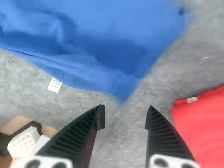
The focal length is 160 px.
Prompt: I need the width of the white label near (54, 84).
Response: 1.6 centimeters

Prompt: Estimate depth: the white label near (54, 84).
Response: 21.5 centimeters

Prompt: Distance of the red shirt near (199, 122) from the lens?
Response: 20.3 centimeters

